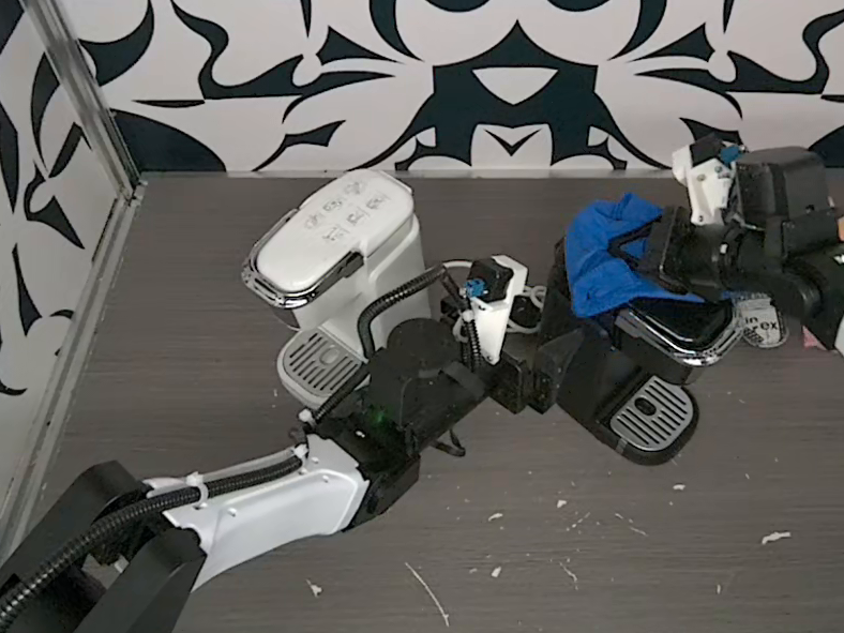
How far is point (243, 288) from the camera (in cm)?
82.1
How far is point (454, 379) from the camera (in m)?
0.640
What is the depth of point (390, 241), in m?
0.861
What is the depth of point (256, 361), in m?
0.991
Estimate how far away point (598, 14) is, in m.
1.058
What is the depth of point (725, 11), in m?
1.058
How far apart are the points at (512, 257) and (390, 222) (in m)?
0.189
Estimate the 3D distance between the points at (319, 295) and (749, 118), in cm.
71.7
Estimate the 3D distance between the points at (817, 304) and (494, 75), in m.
0.650
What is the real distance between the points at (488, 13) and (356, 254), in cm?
41.0
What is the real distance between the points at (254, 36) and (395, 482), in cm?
67.9
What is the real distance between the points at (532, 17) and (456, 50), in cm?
11.4
